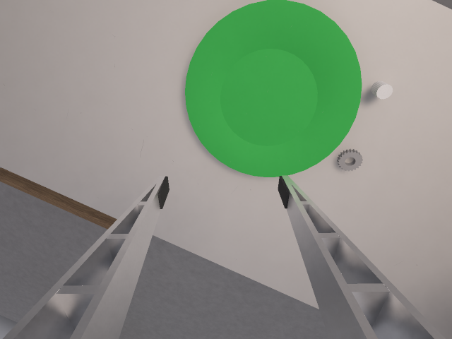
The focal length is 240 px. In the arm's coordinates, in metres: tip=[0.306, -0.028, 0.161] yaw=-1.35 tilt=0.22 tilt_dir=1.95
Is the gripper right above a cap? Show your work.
Cap: at (381, 90)
Going straight down, the gripper lands at: (258, 96)
Error right in the image ~ 0.143 m
Error up in the image ~ 0.019 m
Image right, in the arm's axes = (cos(yaw), sin(yaw)) = (cos(-1.35), sin(-1.35)) = (0.219, -0.976)
Image up, in the arm's axes = (-sin(yaw), cos(yaw)) = (0.976, 0.219)
Move = error right * image right + error up * image up = 0.143 * (0.219, -0.976) + 0.019 * (0.976, 0.219) = (0.050, -0.135) m
Goal = tip + move = (0.306, -0.028) + (0.050, -0.135) = (0.356, -0.163) m
Length of the move = sqrt(0.050**2 + (-0.135)**2) = 0.144 m
Lined up (within 0.02 m)? 0.144 >= 0.02, so no
